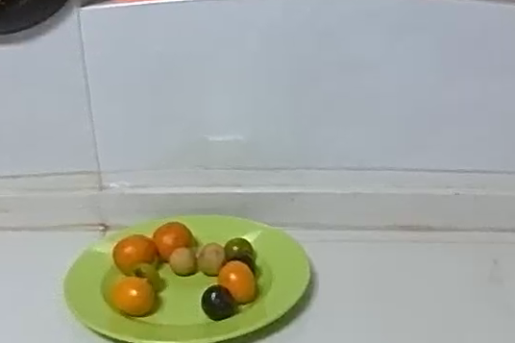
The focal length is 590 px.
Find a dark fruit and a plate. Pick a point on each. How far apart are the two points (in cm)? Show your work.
Dark fruit: at (220, 305), depth ≈ 47.5 cm
Plate: at (177, 326), depth ≈ 47.8 cm
Gap across the image ≈ 3.9 cm
Depth gap = 47.8 − 47.5 = 0.3 cm
Total distance = √(gap across the image² + depth gap²) = √(3.9² + 0.3²) = 3.9 cm
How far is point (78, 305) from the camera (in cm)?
49.5
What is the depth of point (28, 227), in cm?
68.3
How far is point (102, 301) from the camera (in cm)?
51.1
